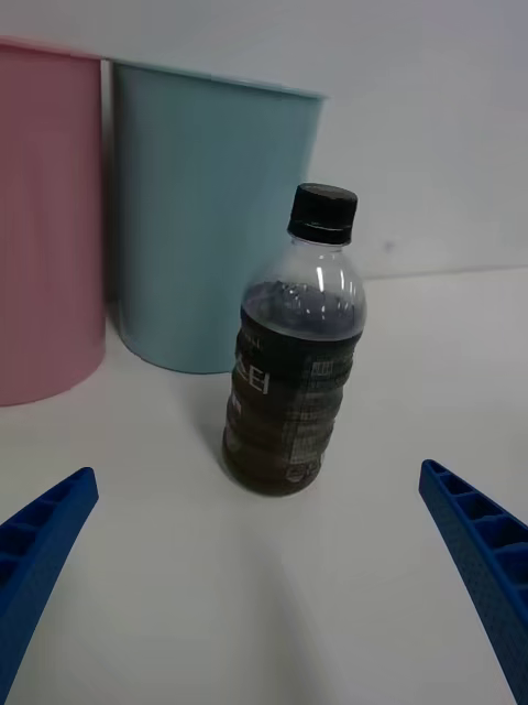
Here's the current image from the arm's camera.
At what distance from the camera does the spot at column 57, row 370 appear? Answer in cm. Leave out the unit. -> 32.0
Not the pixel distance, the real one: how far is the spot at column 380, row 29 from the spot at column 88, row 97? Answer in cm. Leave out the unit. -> 34.7
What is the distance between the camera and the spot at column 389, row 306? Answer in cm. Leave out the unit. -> 56.4
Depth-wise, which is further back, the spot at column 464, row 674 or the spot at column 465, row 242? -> spot at column 465, row 242
